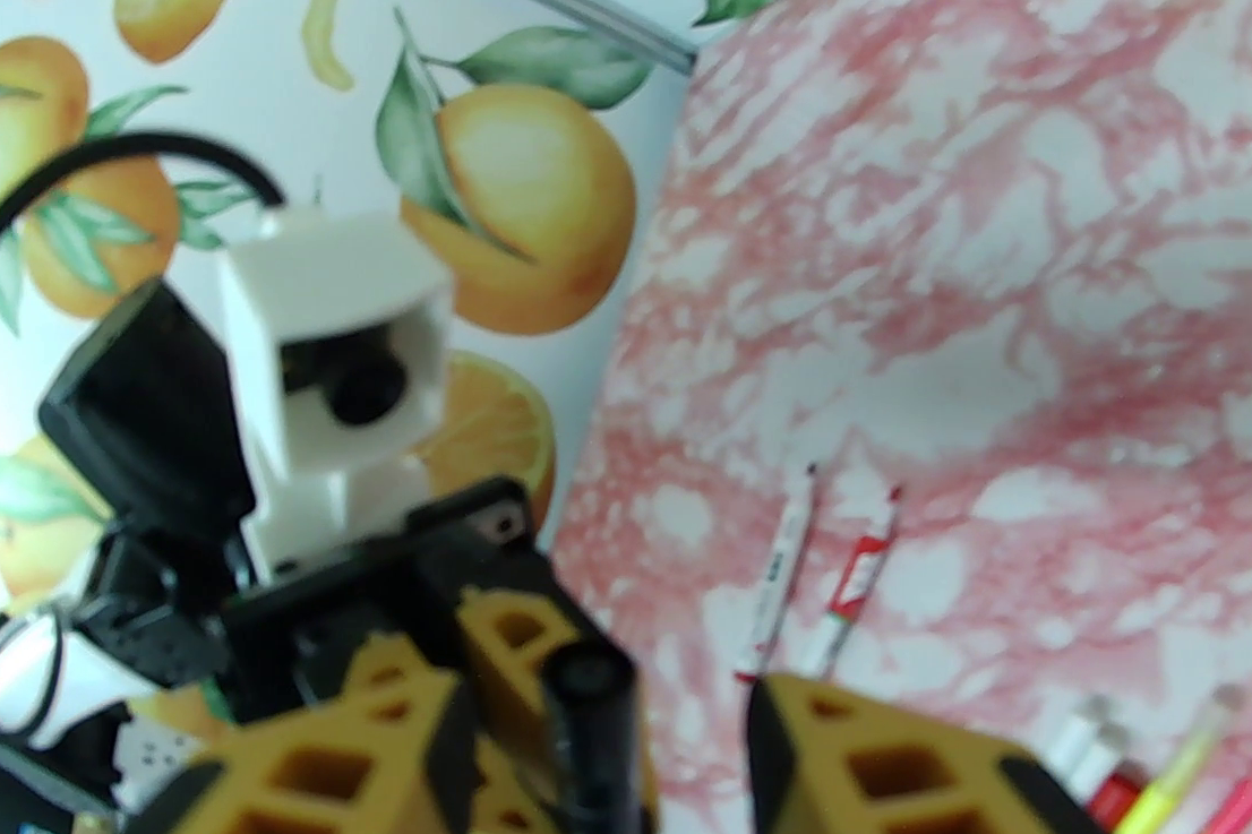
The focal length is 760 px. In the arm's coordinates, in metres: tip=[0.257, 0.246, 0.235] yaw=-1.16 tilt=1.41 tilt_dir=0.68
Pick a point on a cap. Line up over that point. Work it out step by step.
Cap: pixel (594, 694)
Going straight down, the gripper lands at: (1188, 717)
Offset right in the image ≈ -0.005 m
Offset up in the image ≈ 0.004 m
Image right, in the arm's axes = (cos(yaw), sin(yaw)) = (cos(-1.16), sin(-1.16)) = (0.399, -0.917)
Image up, in the arm's axes = (-sin(yaw), cos(yaw)) = (0.917, 0.399)
Move = offset right * image right + offset up * image up = -0.005 * (0.399, -0.917) + 0.004 * (0.917, 0.399) = (0.002, 0.006) m
Target = tip + move = (0.257, 0.246) + (0.002, 0.006) = (0.259, 0.252) m
Length of the move = sqrt(0.002^2 + 0.006^2) = 0.006 m
Already lined up (within 0.02 m)? 0.006 < 0.02, so yes
